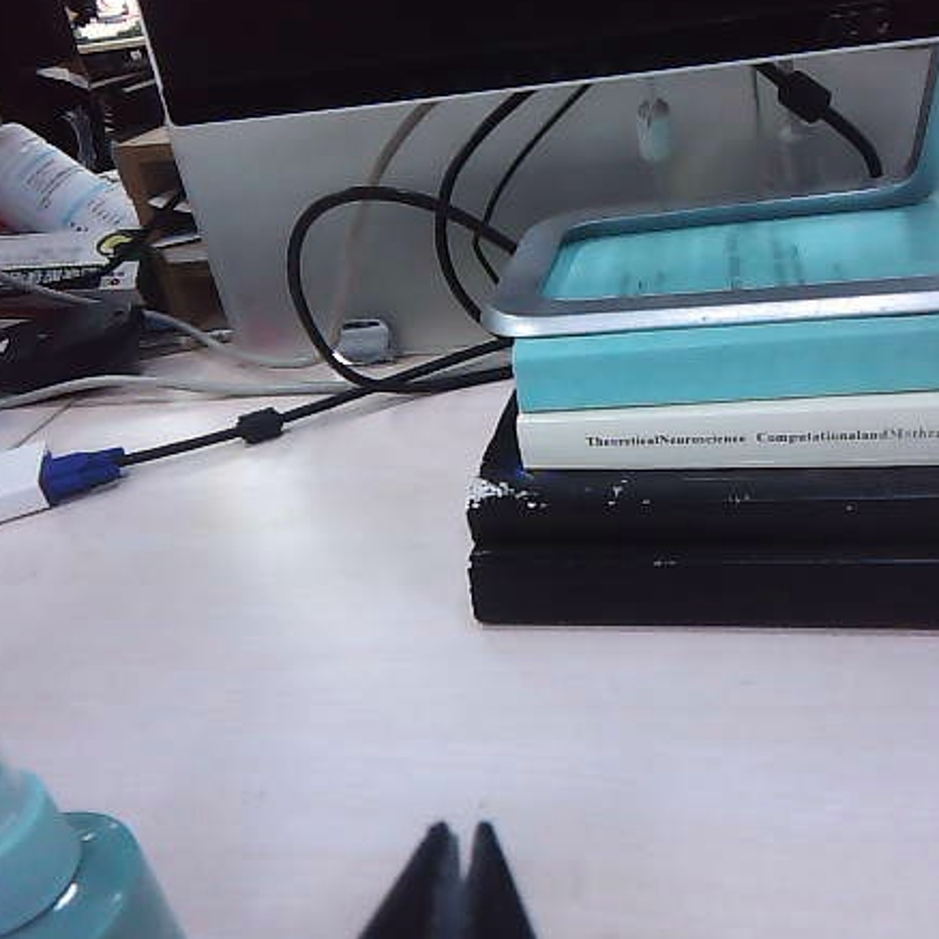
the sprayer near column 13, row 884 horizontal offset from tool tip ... Left 9.0 cm
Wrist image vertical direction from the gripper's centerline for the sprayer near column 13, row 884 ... Down
